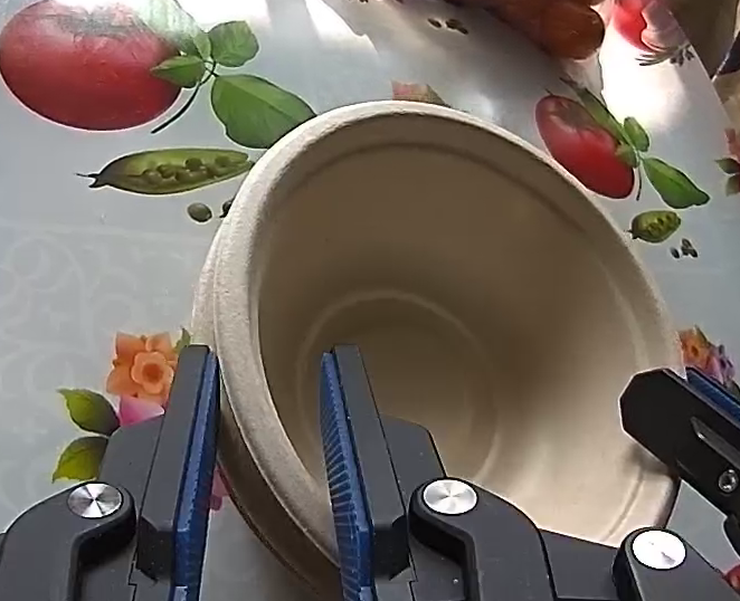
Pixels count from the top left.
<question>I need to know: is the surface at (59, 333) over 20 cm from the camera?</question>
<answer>Nope</answer>
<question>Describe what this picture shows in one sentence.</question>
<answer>A black gripper with blue pads has its fingers on either side of the rim of an empty beige bowl, which sits on a surface printed with fruit, vegetables and flowers.</answer>
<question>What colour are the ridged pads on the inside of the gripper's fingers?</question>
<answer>Dark blue</answer>
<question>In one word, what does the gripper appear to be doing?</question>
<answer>Grasping</answer>
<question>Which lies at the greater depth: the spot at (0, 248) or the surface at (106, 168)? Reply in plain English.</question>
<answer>Of the spot at (0, 248) and the surface at (106, 168), the camera is farther from the surface at (106, 168).</answer>
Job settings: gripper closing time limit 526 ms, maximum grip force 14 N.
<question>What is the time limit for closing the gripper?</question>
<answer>526 ms</answer>
